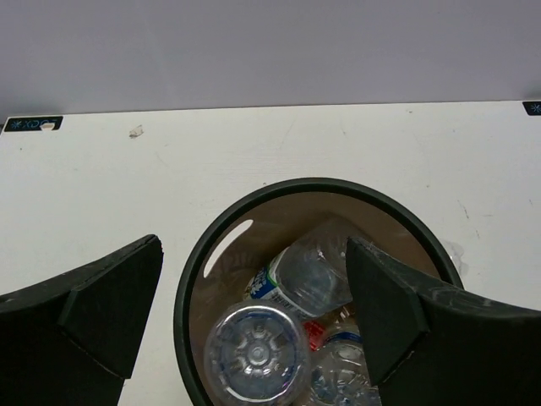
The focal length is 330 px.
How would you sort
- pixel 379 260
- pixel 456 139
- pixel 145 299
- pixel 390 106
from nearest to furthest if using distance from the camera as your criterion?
pixel 379 260 < pixel 145 299 < pixel 456 139 < pixel 390 106

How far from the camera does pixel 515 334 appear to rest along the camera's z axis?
0.049 meters

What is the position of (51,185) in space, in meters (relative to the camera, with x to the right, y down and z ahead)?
(-0.370, -0.036, 0.571)

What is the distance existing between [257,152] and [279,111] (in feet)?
0.332

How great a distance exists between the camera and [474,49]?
20.31 inches

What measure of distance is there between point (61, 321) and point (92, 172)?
57.0cm

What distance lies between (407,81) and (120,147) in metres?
0.522

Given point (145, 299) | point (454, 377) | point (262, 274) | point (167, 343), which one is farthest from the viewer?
point (167, 343)

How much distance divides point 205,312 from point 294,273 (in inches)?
3.13

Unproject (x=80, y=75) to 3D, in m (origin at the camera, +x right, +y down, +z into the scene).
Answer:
(-0.316, -0.225, 0.566)

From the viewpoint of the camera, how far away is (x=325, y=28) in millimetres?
487

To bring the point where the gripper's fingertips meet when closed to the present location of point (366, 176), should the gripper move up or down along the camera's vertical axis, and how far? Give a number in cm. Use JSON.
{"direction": "up", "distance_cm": 6.6}

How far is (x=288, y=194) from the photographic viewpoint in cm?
26.3

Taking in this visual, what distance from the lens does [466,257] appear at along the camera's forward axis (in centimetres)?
48.0

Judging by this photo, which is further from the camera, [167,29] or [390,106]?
[390,106]

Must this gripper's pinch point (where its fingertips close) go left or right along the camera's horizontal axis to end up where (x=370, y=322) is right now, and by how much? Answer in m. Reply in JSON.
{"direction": "right", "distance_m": 0.042}

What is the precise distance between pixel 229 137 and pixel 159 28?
0.201 meters

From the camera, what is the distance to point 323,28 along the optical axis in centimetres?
48.7

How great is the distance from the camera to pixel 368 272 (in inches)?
4.59

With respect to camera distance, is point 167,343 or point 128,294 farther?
point 167,343

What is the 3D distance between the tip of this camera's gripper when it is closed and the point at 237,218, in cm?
11.3

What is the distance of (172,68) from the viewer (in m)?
0.552

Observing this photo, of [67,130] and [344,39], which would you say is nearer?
[344,39]

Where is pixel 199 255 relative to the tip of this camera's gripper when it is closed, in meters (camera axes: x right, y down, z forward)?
(-0.043, 0.020, 0.098)

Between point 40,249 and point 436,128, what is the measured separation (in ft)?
2.275

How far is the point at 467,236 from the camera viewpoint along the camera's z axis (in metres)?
0.495

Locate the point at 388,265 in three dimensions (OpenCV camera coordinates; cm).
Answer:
(3.9, 1.9, 10.5)
